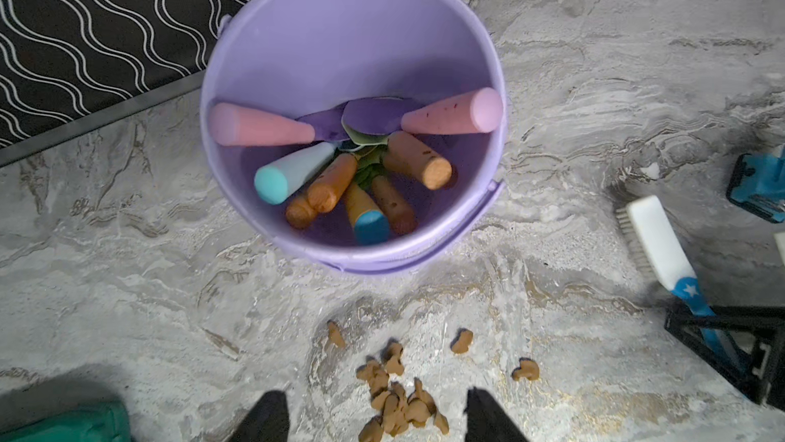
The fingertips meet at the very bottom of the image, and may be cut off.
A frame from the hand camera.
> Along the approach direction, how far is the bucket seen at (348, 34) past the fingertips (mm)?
272 mm
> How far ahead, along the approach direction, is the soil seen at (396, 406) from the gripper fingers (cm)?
16.6 cm
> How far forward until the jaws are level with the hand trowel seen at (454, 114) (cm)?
16.8 cm
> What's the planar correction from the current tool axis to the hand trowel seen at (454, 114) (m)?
0.049 m right; 0.044 m up
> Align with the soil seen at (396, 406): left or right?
right
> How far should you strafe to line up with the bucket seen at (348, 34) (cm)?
2.8 cm left
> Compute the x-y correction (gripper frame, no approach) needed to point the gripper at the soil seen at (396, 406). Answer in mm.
16 mm right; 225 mm down
